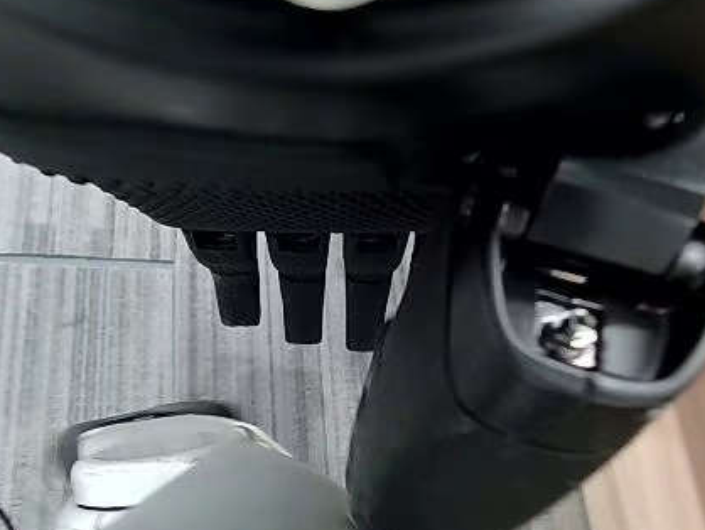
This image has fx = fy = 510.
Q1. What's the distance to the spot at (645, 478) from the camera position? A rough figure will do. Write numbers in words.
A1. Twenty-two inches

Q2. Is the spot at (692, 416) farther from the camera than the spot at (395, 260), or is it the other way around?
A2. The spot at (692, 416)

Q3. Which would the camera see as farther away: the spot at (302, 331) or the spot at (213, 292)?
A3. The spot at (213, 292)

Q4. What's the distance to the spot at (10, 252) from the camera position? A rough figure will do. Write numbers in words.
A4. Twenty-four inches

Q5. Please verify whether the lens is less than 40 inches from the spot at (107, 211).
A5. Yes

